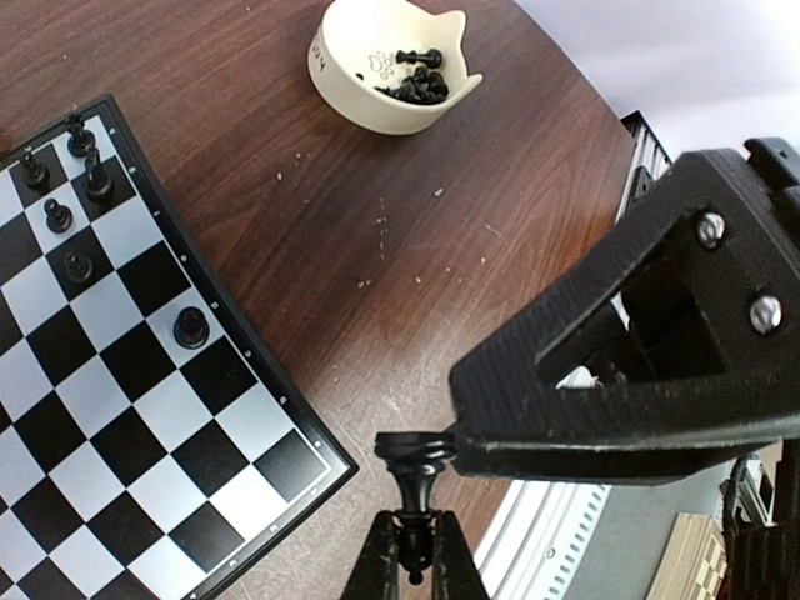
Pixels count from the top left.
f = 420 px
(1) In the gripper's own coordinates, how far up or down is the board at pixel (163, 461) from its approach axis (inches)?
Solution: Down: 2.3 inches.
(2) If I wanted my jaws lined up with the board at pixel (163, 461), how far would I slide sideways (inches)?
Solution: Left: 5.1 inches.
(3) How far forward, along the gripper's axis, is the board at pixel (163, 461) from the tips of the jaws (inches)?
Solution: About 2.7 inches.
